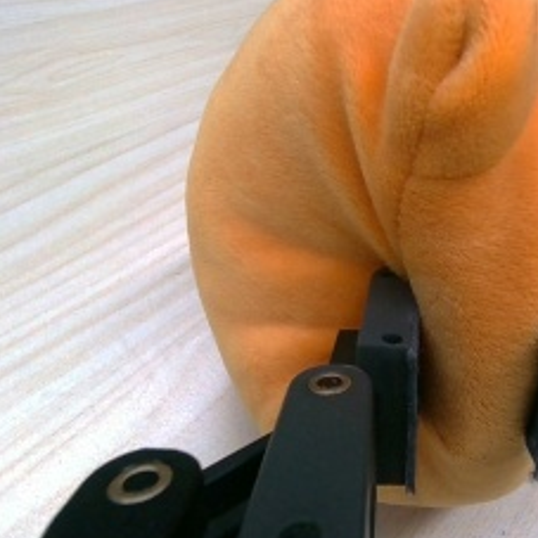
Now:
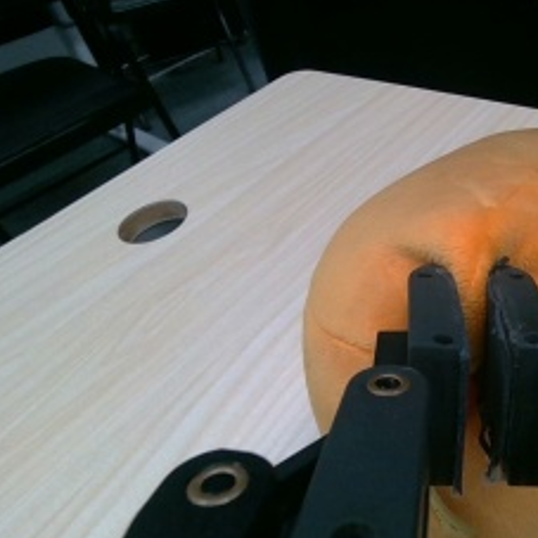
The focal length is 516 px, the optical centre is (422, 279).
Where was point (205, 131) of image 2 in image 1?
out of view
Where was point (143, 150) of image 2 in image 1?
out of view
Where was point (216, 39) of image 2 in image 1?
out of view
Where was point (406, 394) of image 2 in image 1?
on the gripper
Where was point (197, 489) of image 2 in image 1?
on the gripper
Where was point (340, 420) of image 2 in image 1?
on the gripper
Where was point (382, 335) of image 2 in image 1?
on the gripper
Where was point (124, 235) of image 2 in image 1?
out of view
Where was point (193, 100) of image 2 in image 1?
out of view
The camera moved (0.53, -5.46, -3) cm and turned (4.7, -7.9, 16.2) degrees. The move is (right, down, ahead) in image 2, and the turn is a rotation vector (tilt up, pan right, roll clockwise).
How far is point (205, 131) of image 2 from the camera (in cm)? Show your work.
Match in image 1: out of view, so can't triangulate
Estimated depth ≈ 46.5 cm
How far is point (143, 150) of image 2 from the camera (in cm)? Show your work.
Match in image 1: out of view, so can't triangulate
Estimated depth ≈ 158.6 cm
